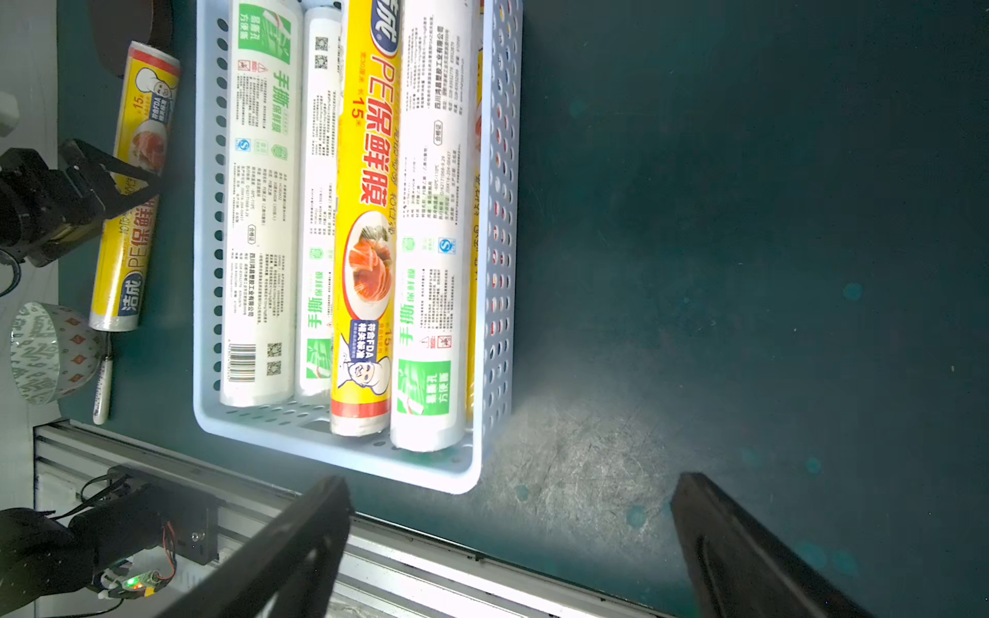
Estimate depth: the basket seen at (x=290, y=428). Answer: 26.2 centimeters
how much to nudge the hand left or right for the basket seen at (x=290, y=428) Answer: 16.1 centimeters to the left
